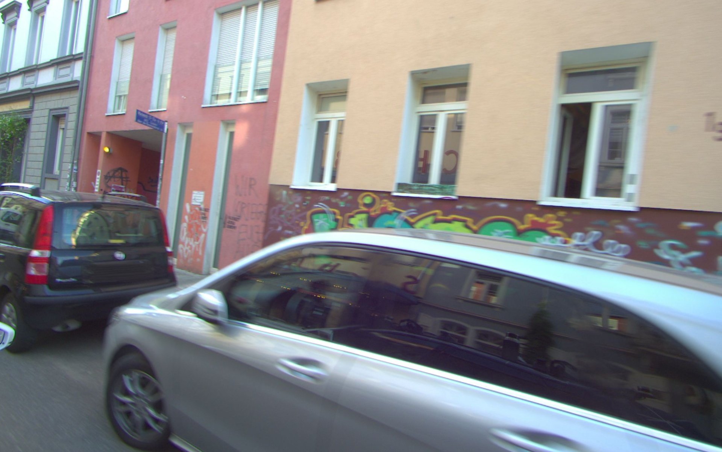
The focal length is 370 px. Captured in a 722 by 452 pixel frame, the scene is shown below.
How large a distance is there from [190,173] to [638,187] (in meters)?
8.21

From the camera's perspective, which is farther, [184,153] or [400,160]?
[184,153]

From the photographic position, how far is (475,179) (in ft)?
16.5

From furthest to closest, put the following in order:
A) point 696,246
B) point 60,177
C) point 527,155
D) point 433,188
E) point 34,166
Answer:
point 34,166 > point 60,177 > point 433,188 > point 527,155 > point 696,246

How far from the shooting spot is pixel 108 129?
10326mm

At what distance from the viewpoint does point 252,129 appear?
7.48 metres

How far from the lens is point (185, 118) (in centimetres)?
858

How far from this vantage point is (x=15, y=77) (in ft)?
46.1

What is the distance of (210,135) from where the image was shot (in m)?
8.09

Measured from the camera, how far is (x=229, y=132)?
320 inches

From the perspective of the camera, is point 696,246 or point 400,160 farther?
point 400,160

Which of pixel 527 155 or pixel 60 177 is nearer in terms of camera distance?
pixel 527 155

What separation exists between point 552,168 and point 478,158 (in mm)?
968

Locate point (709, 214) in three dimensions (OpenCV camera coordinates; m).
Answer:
(3.57, -0.22, 3.82)

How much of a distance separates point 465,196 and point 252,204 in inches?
167

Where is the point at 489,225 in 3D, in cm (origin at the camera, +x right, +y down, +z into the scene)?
(168, -14, 491)

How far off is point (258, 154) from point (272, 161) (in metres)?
0.52

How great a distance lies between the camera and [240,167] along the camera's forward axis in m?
7.58

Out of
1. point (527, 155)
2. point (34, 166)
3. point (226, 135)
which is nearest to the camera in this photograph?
point (527, 155)

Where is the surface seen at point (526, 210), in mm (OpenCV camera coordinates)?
(2071, -310, 4693)

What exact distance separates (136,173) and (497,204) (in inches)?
425

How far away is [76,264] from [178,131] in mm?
5985

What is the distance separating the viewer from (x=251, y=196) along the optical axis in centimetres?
739
